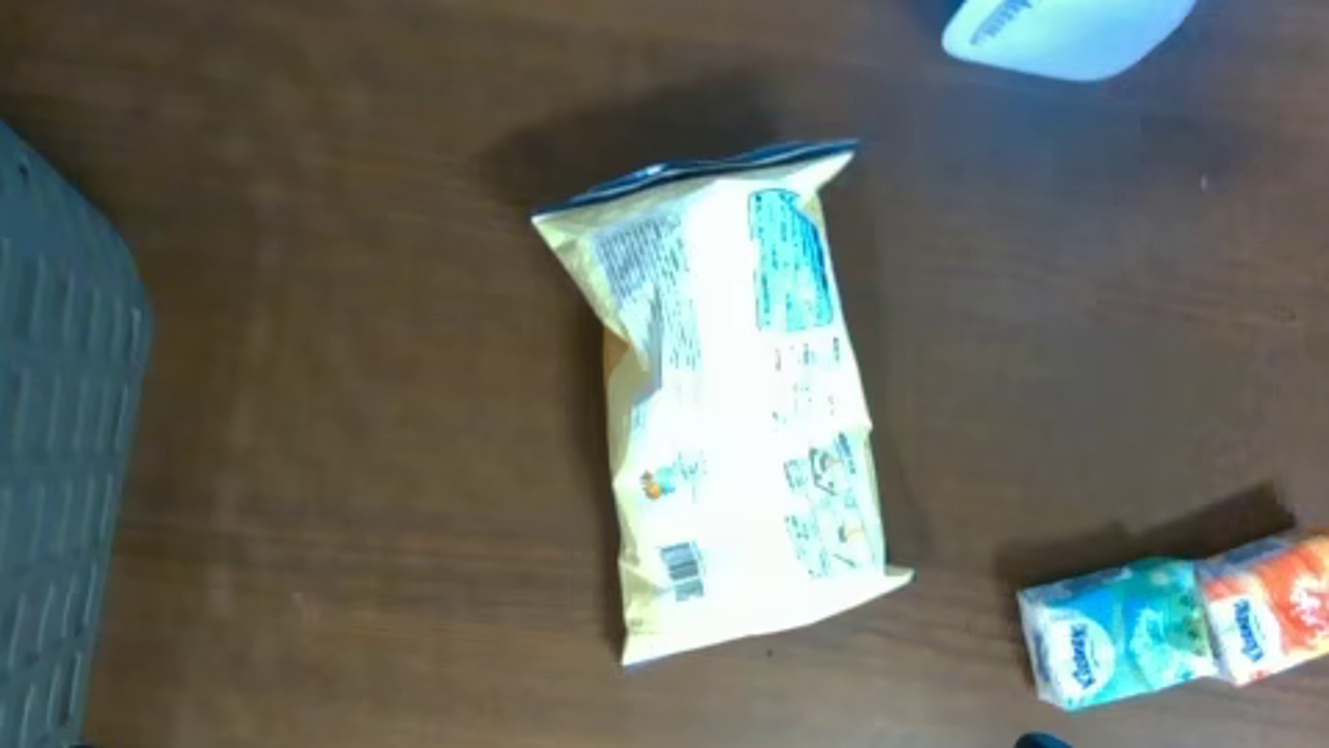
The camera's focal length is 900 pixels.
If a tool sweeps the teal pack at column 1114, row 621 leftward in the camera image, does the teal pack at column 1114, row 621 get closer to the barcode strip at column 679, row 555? yes
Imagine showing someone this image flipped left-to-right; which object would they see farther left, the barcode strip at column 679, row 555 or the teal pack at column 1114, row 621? the teal pack
